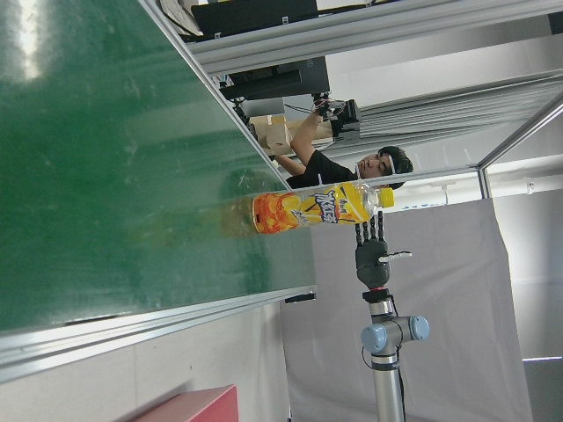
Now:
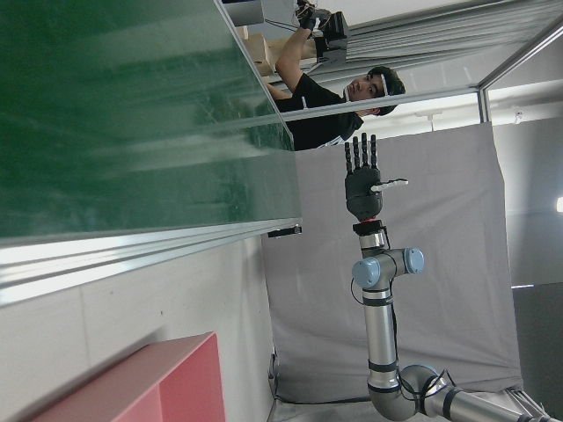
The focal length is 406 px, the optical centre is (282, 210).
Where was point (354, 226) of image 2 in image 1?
[364, 294]
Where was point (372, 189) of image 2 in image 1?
[380, 260]
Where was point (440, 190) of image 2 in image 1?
[447, 260]
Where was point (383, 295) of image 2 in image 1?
[390, 360]
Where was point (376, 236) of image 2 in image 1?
[385, 303]
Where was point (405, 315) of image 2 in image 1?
[418, 382]
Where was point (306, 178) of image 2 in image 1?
[321, 247]
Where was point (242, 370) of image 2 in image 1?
out of view
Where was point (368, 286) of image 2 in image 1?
[375, 351]
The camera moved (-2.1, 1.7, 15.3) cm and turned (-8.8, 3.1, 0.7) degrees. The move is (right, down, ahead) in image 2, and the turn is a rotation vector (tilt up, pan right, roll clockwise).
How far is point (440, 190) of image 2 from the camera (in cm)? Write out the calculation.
Match in image 1: (447, 260)
Lens distortion: small
With the camera's turn undone = (447, 260) rotated by (8.8, -3.1, -0.7) degrees = (421, 195)
Disparity in x = 421 - 440 = -19 px
Pixels from centre = 421 - 282 = 139 px
Depth = (focal length * move right - pixels from centre * move ahead) / disparity = (406 * (-2.1) - 139 * 15.3) / (-19) = (-852.6 - 2126.7) / (-19) = -2979.3 / (-19) = 156.8 cm
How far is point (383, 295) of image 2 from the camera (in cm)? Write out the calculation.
Match in image 1: (390, 360)
Lens distortion: small
With the camera's turn undone = (390, 360) rotated by (8.8, -3.1, -0.7) degrees = (364, 290)
Disparity in x = 364 - 383 = -19 px
Pixels from centre = 364 - 282 = 82 px
Depth = (focal length * move right - pixels from centre * move ahead) / disparity = (406 * (-2.1) - 82 * 15.3) / (-19) = (-852.6 - 1254.6) / (-19) = -2107.2 / (-19) = 110.9 cm
